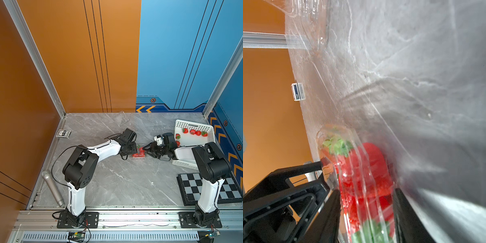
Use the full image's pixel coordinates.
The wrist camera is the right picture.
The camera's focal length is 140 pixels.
Camera distance of the container seen at (362, 181)?
1) 6 cm
2) 11 cm
3) 20 cm
Answer: 2
